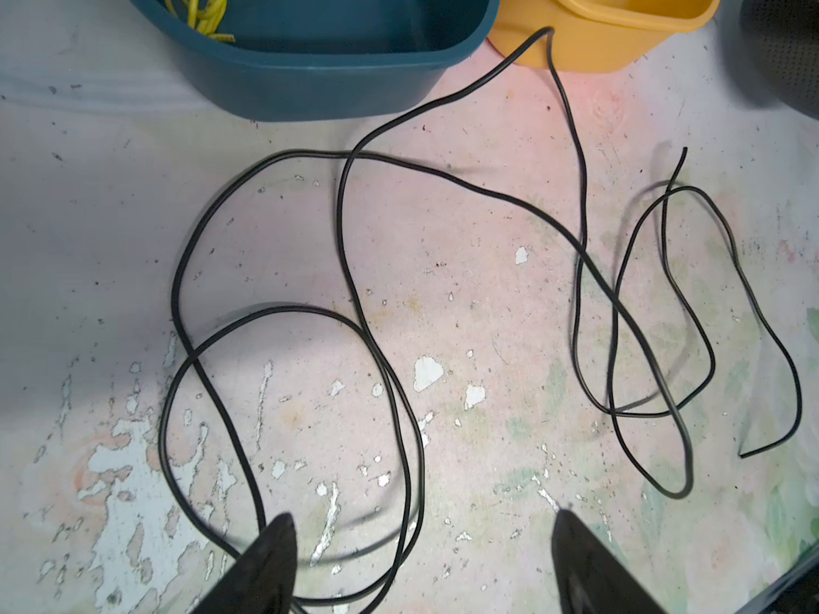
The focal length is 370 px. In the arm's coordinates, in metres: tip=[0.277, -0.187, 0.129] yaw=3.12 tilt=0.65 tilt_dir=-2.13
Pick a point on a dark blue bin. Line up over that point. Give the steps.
Dark blue bin: at (353, 28)
Where the gripper would land: (338, 430)
Error right in the image ≈ 0.003 m
Error up in the image ≈ 0.217 m
Image right, in the arm's axes = (cos(yaw), sin(yaw)) = (cos(3.12), sin(3.12)) = (-1.000, 0.022)
Image up, in the arm's axes = (-sin(yaw), cos(yaw)) = (-0.022, -1.000)
Move = error right × image right + error up × image up = 0.003 × (-1.000, 0.022) + 0.217 × (-0.022, -1.000) = (-0.008, -0.217) m
New position = tip + move = (0.277, -0.187) + (-0.008, -0.217) = (0.269, -0.404) m
Distance to move = √((-0.008)² + (-0.217)²) = 0.217 m
Already lined up (within 0.02 m)? 0.217 ≥ 0.02, so no
